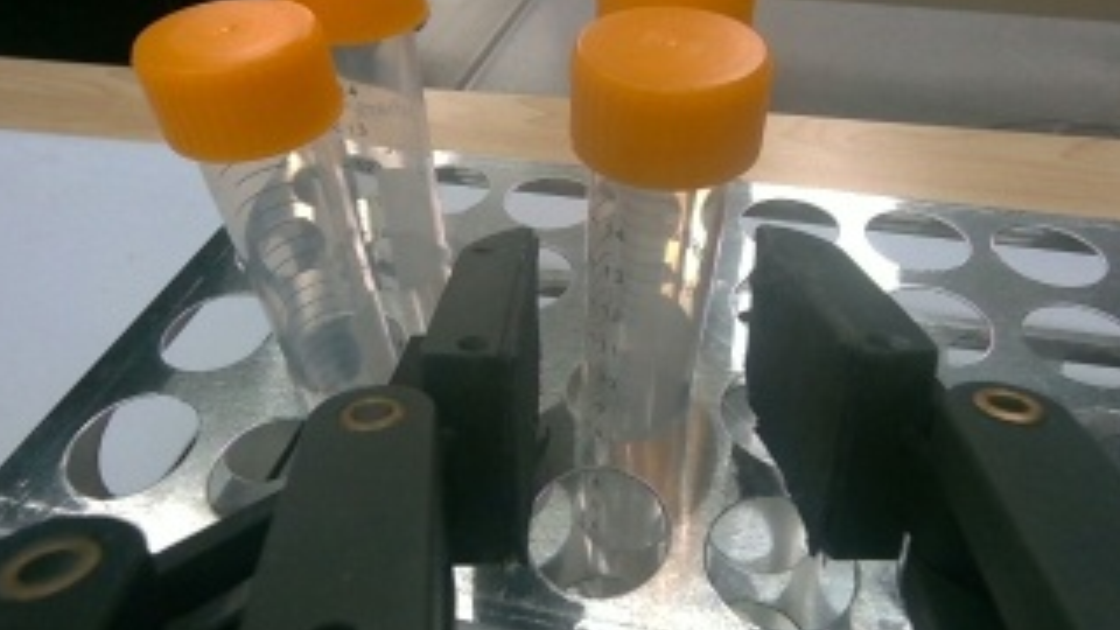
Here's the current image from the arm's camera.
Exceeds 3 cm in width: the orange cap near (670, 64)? Nope
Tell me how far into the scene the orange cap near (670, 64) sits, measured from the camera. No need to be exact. 0.07 m
